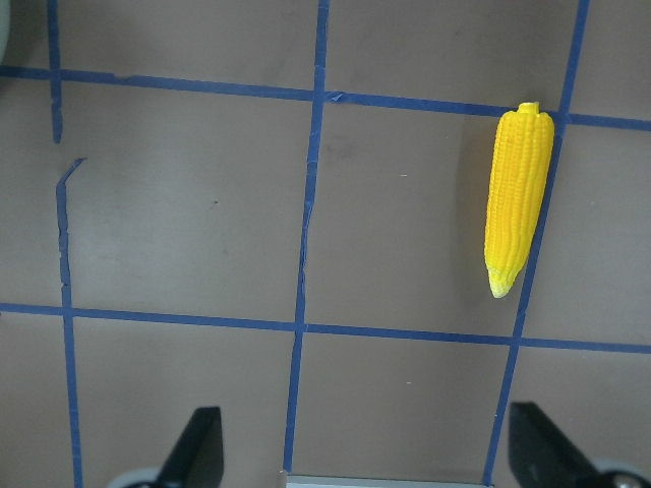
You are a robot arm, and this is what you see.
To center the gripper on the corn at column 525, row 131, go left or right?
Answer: right
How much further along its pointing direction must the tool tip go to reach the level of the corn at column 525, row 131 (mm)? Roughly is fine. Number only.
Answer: 267
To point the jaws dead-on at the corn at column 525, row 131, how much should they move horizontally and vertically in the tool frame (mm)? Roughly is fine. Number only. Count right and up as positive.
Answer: (158, 130)
